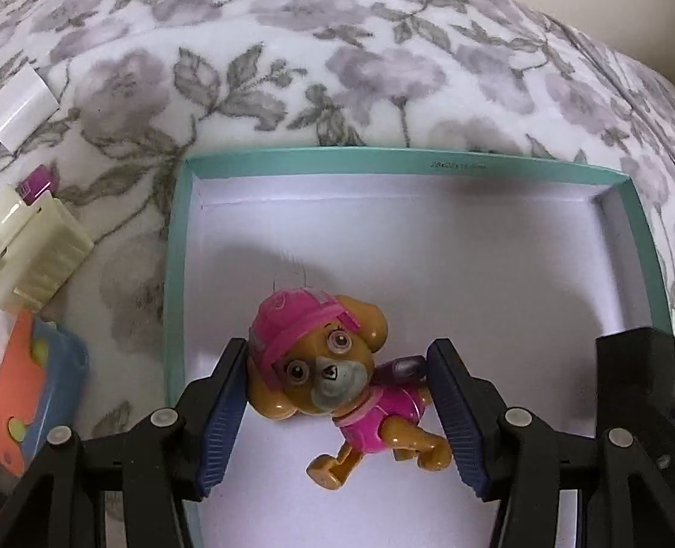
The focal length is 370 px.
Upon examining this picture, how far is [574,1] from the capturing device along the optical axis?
9.43 inches

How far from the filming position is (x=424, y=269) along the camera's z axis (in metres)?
0.155

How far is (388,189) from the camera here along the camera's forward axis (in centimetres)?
15.8

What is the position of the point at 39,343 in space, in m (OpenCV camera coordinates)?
(-0.117, 0.029, 0.109)

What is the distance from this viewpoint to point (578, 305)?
16.1cm

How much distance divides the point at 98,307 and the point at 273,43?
0.172 meters

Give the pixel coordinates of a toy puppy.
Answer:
(338, 373)

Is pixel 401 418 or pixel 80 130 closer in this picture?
pixel 401 418

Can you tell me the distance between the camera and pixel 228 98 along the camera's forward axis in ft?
0.560

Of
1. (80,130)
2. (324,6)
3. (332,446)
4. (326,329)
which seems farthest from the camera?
(324,6)

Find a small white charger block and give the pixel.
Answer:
(18, 115)

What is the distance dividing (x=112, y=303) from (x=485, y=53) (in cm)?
26.8

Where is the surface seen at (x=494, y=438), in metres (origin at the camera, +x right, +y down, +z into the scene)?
(0.033, 0.036, 0.069)

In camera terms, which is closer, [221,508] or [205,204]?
[221,508]

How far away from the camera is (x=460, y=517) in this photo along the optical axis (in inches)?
4.98

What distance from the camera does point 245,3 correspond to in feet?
0.640

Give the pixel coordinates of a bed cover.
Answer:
[277, 38]

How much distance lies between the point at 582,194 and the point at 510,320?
0.095 meters

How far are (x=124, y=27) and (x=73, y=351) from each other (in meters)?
0.213

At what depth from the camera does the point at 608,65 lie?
0.243 m
